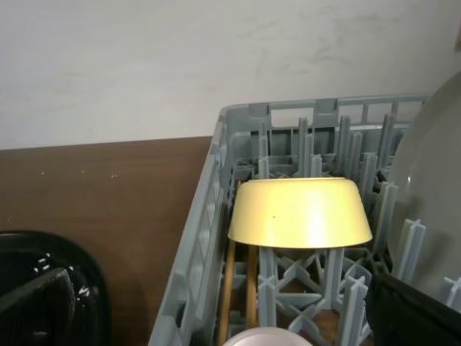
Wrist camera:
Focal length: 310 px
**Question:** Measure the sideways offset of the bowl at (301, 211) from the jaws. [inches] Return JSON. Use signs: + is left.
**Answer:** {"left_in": -2.3}

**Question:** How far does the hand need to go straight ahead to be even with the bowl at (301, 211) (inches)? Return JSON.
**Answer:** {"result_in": 4.7}

